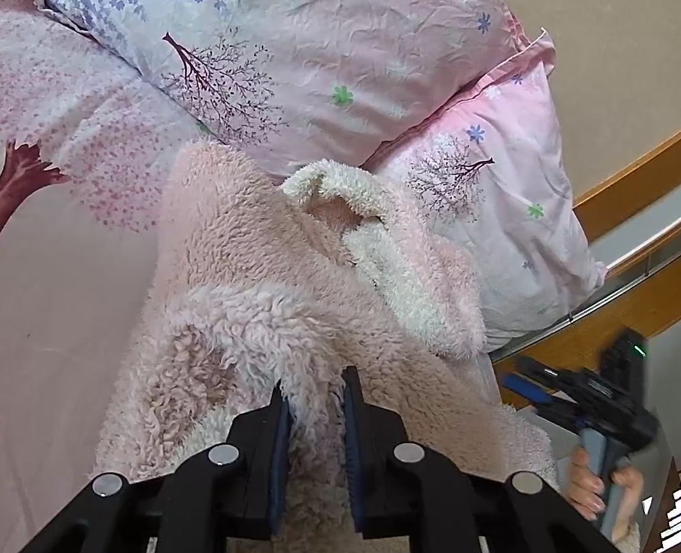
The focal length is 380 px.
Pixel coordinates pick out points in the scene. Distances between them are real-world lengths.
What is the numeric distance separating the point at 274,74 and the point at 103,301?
244 millimetres

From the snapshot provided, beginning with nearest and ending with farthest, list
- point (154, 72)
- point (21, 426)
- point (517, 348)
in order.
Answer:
point (21, 426)
point (154, 72)
point (517, 348)

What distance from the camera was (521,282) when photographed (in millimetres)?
560

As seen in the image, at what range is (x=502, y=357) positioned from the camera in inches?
68.38

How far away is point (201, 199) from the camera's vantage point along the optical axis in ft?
0.661

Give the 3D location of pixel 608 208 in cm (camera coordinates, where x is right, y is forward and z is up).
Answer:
(60.5, 70.0, 15.5)

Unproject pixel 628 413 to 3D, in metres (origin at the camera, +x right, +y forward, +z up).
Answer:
(0.272, 0.268, -0.125)

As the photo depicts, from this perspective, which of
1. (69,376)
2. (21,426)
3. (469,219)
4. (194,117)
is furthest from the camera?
(469,219)

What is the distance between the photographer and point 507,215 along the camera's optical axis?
48.5 cm

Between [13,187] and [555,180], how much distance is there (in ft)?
1.796

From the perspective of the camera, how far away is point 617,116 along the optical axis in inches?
20.91

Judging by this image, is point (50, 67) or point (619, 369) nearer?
point (50, 67)

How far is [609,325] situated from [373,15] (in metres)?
1.920

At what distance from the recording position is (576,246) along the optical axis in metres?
0.512

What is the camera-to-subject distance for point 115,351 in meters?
0.159

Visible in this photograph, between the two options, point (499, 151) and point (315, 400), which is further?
point (499, 151)

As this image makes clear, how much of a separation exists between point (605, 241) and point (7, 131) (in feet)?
3.527

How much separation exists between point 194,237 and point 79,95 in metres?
0.159

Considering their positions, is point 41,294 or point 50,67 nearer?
point 41,294

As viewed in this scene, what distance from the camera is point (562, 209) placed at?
467mm

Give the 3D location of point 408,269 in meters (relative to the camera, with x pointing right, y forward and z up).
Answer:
(0.062, 0.346, 0.006)

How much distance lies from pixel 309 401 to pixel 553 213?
1.592ft

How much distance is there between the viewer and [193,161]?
22.3 centimetres
